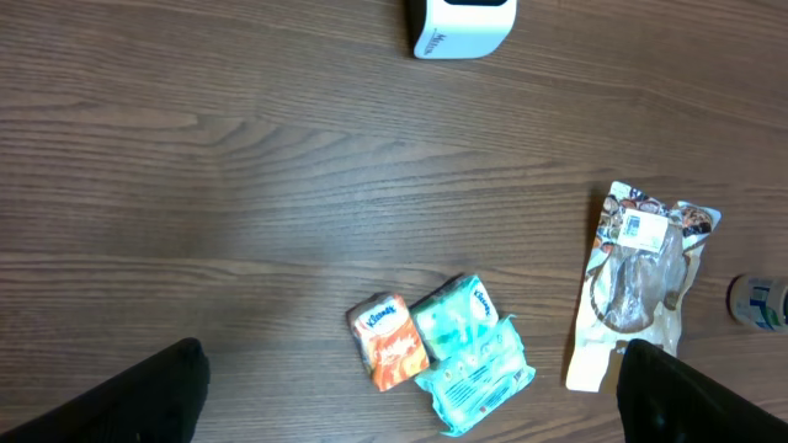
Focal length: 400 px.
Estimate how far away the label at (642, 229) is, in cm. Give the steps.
Actual span ≈ 4.1 cm
Opposite edges: (638, 248), (646, 213)
Apparent span = √((646 − 638)² + (248 − 213)²) = 36 px
Depth = focal length × actual span / apparent span = 400 × 4.1 / 36 = 45.6 cm
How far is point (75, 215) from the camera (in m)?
0.31
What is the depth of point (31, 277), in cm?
30.4
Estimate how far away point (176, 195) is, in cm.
33.6
